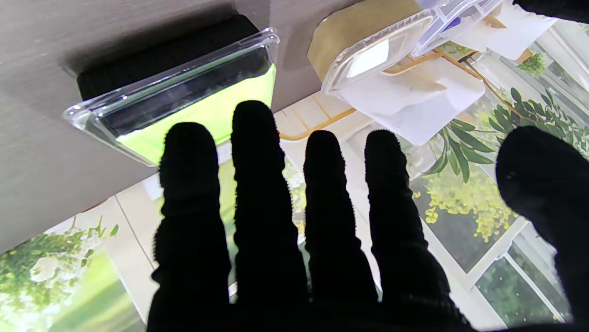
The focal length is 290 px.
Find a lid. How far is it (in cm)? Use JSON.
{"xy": [195, 93], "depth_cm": 20.8}
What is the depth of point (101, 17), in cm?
17.0
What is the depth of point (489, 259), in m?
0.49
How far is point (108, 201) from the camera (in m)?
0.44
